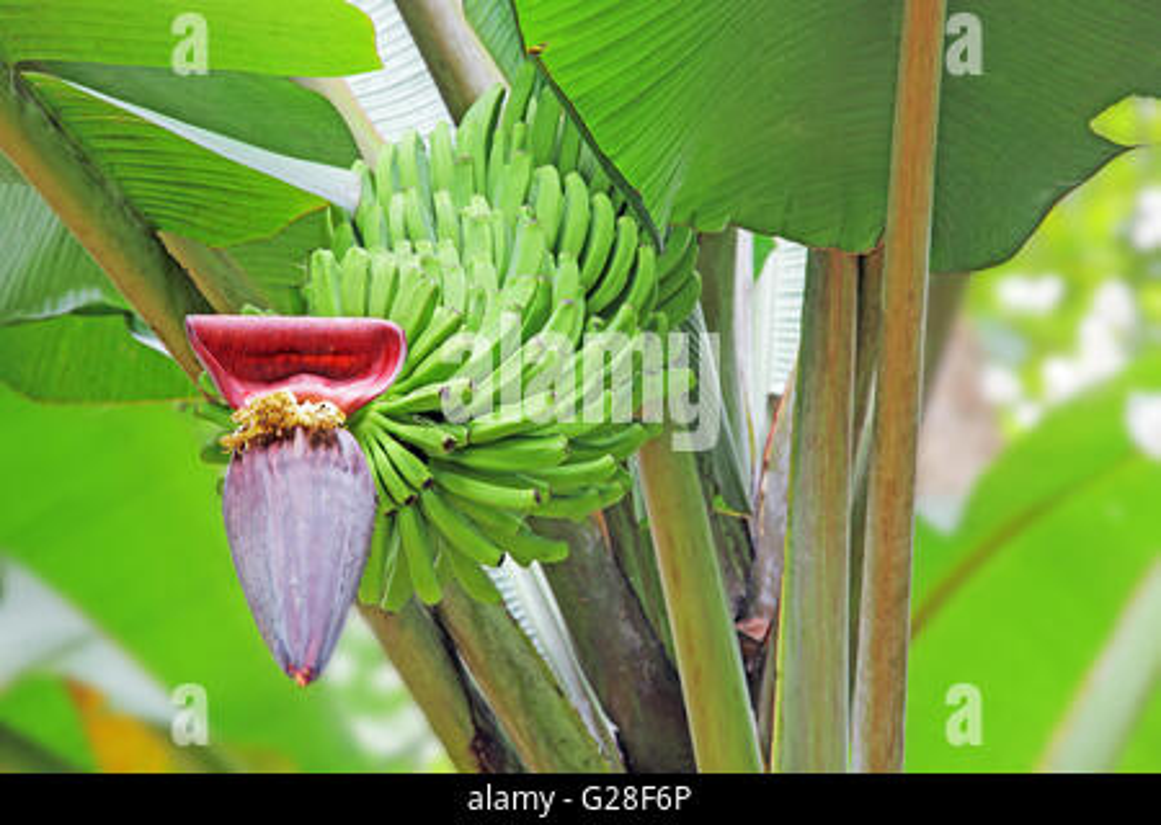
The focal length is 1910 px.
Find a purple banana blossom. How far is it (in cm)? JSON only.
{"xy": [297, 467], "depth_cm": 141.0}
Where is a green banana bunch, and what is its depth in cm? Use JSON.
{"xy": [499, 339], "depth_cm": 154.3}
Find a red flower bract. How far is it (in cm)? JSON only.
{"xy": [297, 357], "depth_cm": 147.4}
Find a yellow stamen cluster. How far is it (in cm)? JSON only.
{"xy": [279, 418], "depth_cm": 143.6}
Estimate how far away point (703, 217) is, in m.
2.048
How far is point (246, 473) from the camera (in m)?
1.426
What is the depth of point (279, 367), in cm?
147.2
